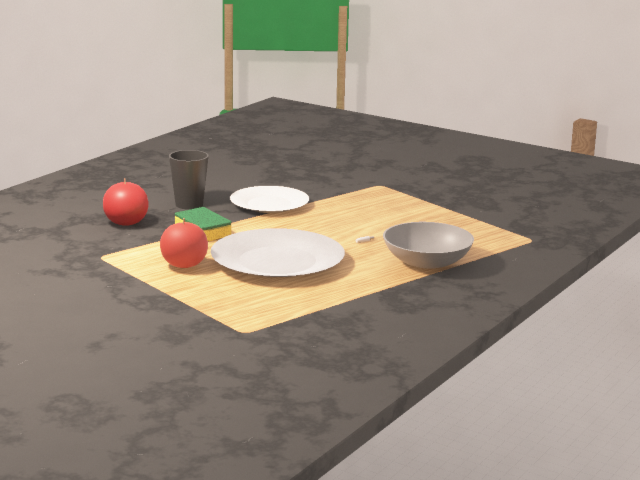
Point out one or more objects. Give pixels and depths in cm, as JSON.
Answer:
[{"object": "bowl", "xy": [428, 241], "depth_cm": 234.0}]

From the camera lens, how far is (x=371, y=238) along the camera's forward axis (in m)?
2.379

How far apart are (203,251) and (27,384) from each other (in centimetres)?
47.3

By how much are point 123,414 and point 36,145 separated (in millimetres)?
3385

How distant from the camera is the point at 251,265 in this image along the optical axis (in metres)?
2.247

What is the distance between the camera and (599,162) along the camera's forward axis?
2857 millimetres

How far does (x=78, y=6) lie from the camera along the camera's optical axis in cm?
482.5

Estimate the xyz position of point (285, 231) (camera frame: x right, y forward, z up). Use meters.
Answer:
(-0.060, 2.365, 0.015)

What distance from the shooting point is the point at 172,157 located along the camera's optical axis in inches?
99.22

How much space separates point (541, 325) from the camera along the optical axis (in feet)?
13.544

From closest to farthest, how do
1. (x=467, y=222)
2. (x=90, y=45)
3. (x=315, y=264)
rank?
1. (x=315, y=264)
2. (x=467, y=222)
3. (x=90, y=45)

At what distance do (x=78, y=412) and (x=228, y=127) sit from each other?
138.0 centimetres

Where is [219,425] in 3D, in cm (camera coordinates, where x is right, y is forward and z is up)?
(-12.8, 173.4, -23.6)

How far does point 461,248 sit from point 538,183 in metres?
0.473

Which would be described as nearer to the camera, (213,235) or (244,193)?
(213,235)

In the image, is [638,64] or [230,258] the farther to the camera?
[638,64]

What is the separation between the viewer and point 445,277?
7.308 ft

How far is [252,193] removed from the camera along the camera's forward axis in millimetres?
2582
